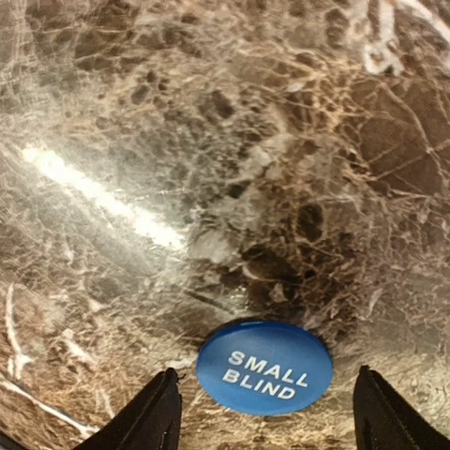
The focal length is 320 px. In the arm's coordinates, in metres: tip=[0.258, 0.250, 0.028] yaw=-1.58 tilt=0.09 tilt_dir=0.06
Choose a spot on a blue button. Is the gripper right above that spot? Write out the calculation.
Blue button: at (259, 367)
Going straight down, the gripper lands at: (267, 365)
Error right in the picture ≈ -0.003 m
Error up in the picture ≈ -0.001 m
Picture right, in the arm's axes = (cos(yaw), sin(yaw)) = (cos(-1.58), sin(-1.58)) = (-0.009, -1.000)
Picture up, in the arm's axes = (-sin(yaw), cos(yaw)) = (1.000, -0.009)
Move = error right × picture right + error up × picture up = -0.003 × (-0.009, -1.000) + (-0.001) × (1.000, -0.009) = (-0.001, 0.003) m
Target = tip + move = (0.258, 0.250) + (-0.001, 0.003) = (0.257, 0.253) m
Distance to move = √((-0.001)² + 0.003²) = 0.003 m
Lined up (within 0.02 m)? 0.003 < 0.02, so yes
